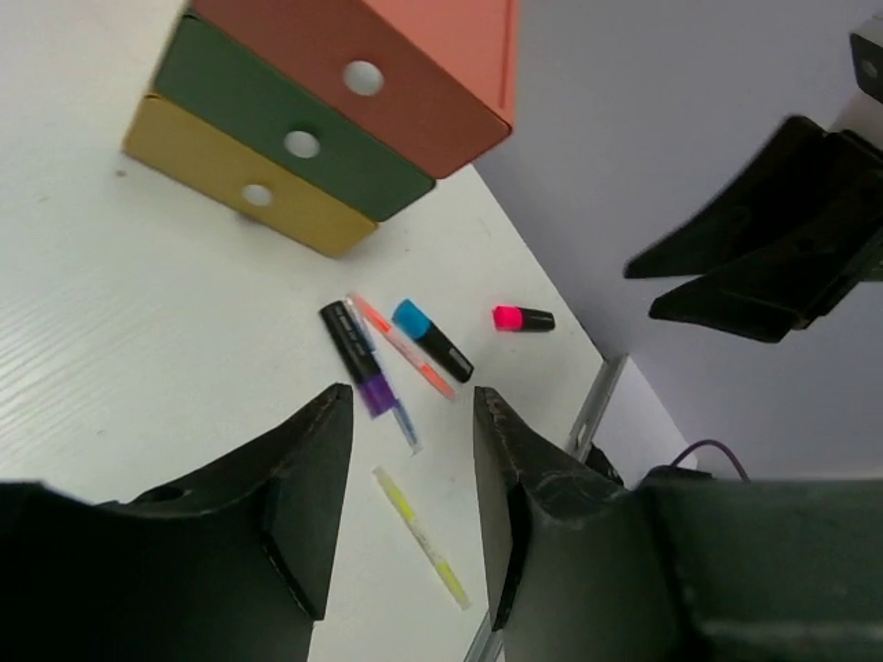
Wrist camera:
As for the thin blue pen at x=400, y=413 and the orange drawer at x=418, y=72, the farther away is the thin blue pen.
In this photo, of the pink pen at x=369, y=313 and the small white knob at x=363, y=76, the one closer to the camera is the small white knob.
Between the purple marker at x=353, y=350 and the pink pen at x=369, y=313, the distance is 50 mm.
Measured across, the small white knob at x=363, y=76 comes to 23 mm.
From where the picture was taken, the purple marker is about 470 mm away.
